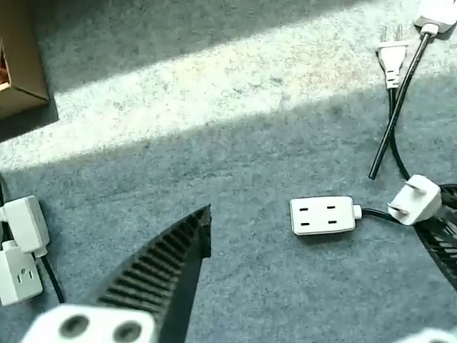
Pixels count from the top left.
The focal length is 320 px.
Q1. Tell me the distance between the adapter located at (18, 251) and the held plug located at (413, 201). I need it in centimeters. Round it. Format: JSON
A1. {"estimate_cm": 32}

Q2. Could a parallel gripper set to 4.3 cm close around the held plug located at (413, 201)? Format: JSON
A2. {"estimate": true}

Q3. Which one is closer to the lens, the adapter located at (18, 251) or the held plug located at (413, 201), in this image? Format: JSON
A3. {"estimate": "held plug"}

